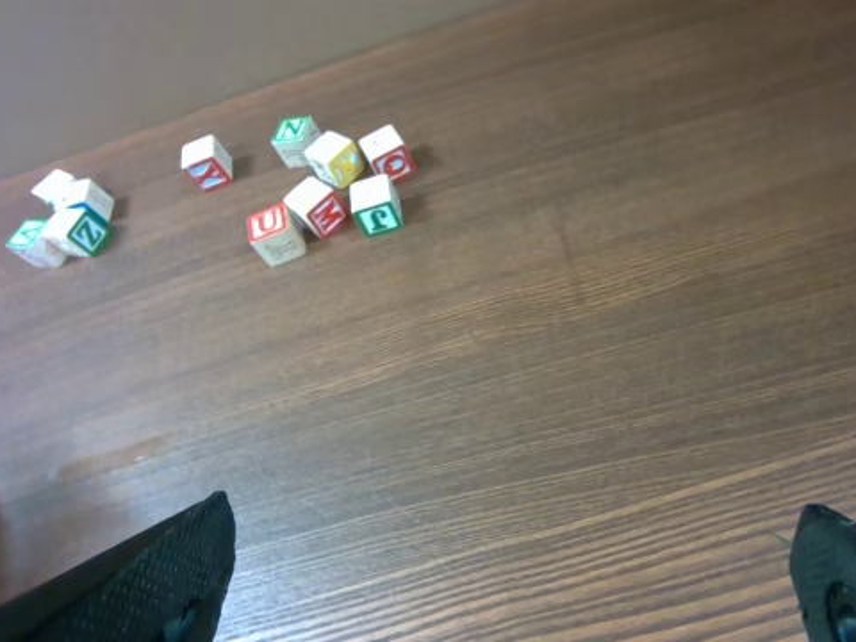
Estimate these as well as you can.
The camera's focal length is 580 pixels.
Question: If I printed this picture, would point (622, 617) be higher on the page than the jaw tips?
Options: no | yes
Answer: no

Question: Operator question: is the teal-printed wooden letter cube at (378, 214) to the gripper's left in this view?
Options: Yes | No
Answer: Yes

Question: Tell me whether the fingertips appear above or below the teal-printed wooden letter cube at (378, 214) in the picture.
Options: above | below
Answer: below

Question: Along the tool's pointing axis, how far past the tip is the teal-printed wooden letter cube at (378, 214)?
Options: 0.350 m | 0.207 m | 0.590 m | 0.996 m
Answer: 0.350 m

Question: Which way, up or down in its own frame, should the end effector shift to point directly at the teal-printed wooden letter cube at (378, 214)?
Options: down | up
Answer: down

